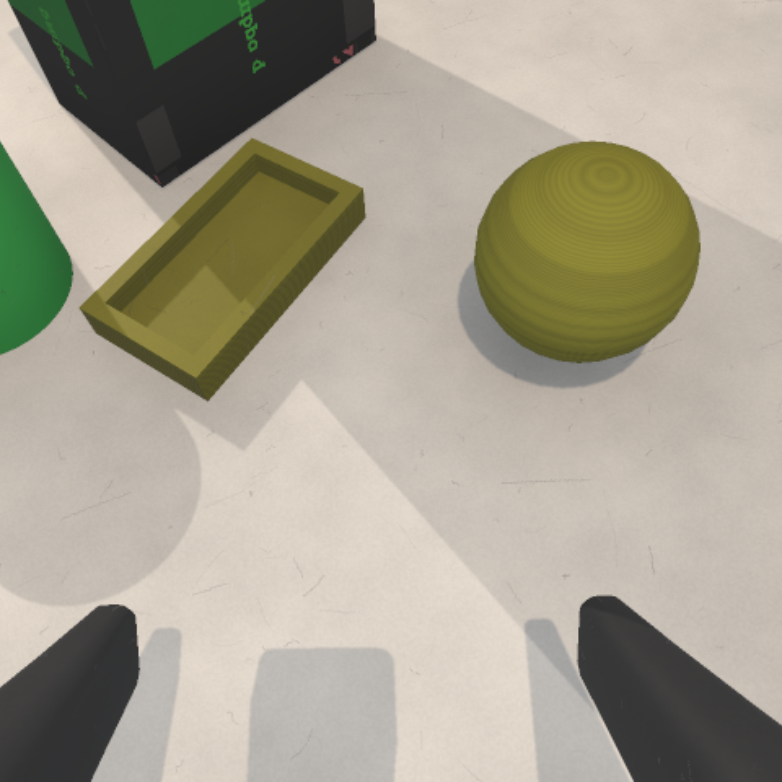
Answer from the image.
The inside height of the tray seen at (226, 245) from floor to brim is 8 mm.
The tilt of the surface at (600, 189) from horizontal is 9°.
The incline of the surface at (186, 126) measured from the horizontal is 90°.
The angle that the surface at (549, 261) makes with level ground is 50°.
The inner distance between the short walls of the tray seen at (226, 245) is 71 mm.
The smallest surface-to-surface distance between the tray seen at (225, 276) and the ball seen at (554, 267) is 46 mm.
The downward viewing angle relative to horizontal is 60°.
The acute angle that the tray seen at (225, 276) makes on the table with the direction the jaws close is 55°.
